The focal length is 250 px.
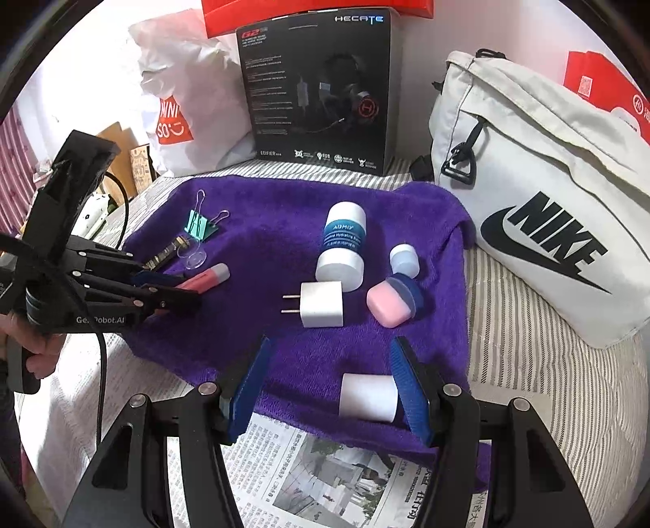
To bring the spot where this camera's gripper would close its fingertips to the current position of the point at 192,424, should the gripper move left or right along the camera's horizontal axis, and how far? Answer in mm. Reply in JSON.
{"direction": "left", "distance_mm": 41}

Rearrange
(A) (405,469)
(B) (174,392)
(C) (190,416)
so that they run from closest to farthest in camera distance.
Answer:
1. (C) (190,416)
2. (A) (405,469)
3. (B) (174,392)

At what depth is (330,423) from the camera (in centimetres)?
11.0

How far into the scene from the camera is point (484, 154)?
16.9cm

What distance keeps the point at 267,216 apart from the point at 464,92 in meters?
0.24

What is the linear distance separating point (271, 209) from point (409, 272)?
165mm

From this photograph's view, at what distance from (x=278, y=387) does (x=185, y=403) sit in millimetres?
96

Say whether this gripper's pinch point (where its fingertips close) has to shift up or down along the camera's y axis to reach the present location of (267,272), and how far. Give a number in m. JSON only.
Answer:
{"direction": "up", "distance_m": 0.039}

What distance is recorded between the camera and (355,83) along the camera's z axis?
0.760 feet

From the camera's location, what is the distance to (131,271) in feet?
0.53

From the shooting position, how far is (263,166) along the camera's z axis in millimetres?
364

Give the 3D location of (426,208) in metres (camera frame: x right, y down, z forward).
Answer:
(0.091, -0.064, 0.217)

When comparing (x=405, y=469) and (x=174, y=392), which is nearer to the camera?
(x=405, y=469)

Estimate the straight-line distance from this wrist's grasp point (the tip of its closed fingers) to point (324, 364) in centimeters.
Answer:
4.1

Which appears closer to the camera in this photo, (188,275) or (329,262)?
(329,262)

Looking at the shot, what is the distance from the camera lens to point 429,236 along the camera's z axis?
212mm

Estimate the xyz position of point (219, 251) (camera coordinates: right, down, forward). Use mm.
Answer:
(-113, -25, 237)

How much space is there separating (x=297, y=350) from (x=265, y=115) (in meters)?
0.33

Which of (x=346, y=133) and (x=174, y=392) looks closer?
(x=174, y=392)

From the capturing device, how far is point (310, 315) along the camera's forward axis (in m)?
0.16

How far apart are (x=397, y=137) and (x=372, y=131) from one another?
8.7 cm

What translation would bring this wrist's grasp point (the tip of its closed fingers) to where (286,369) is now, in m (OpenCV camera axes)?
(-0.031, 0.027, 0.032)

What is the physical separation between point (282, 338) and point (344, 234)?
91 mm

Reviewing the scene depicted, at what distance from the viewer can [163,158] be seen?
0.33m

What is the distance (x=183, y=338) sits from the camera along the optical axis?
0.18 m

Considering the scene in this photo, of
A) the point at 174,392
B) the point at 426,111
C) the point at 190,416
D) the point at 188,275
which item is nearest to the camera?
the point at 190,416

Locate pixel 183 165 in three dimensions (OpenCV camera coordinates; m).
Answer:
(-0.250, -0.188, 0.344)
